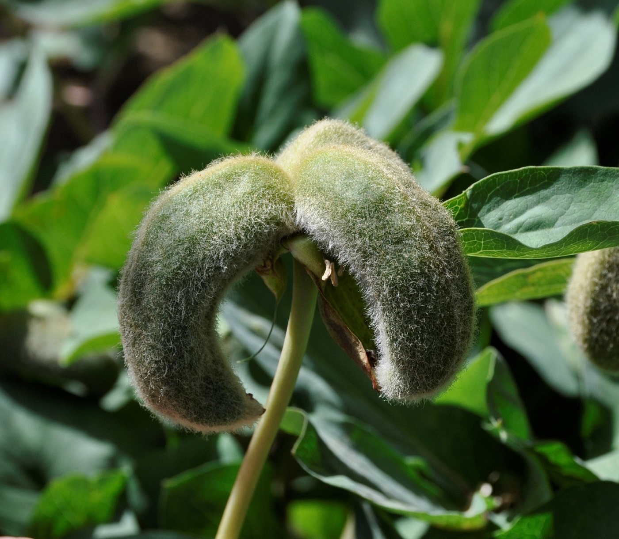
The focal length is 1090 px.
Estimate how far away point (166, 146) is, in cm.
27.8
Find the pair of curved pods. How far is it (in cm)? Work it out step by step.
Location: (255, 226)
Endpoints: (119, 308), (456, 234)
Size in pixels = √((456 − 119)² + (308 − 234)²) = 345 px
Real size ≈ 5.0 cm
Distance from the camera = focal length × real size ÷ size in pixels = 1090 × 5.0 ÷ 345 = 15.8 cm
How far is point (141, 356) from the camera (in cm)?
16.0
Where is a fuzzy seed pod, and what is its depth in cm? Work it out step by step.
Location: (386, 253)
Endpoints: (322, 123), (450, 377)
Size in pixels = √((450 − 322)² + (377 − 123)²) = 284 px
Real size ≈ 4.1 cm
Distance from the camera = focal length × real size ÷ size in pixels = 1090 × 4.1 ÷ 284 = 15.7 cm
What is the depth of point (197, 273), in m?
0.16
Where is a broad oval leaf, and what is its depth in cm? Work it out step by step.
Location: (378, 472)
Endpoints: (302, 433), (482, 526)
Size in pixels = √((482 − 302)² + (526 − 433)²) = 203 px
Real size ≈ 3.9 cm
Distance from the camera = focal length × real size ÷ size in pixels = 1090 × 3.9 ÷ 203 = 20.9 cm
